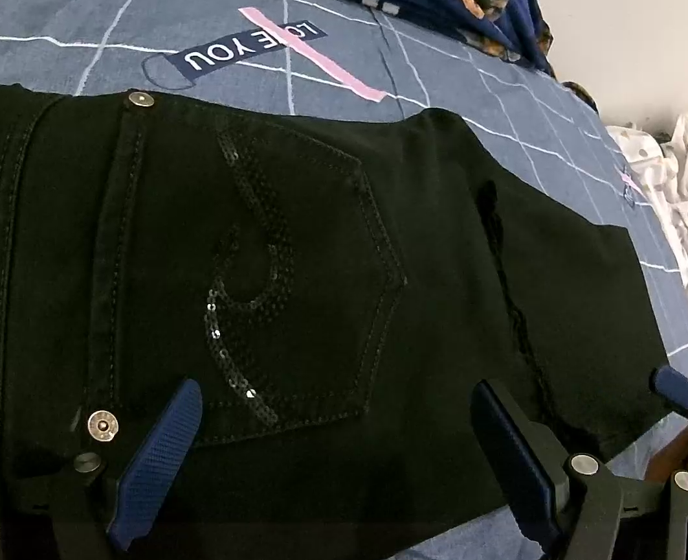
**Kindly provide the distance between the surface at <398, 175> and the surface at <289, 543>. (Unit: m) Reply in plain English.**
The actual distance between the surface at <398, 175> and the surface at <289, 543> is close to 0.174 m.

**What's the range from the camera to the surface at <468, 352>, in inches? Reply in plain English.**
The range from the camera to the surface at <468, 352> is 7.3 in.

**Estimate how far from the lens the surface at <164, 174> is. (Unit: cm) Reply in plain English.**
From the lens, the surface at <164, 174> is about 12.2 cm away.

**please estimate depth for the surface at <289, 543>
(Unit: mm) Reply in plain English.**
The surface at <289, 543> sits 111 mm from the camera.

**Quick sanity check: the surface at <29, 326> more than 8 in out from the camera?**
nope

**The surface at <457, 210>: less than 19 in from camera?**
yep

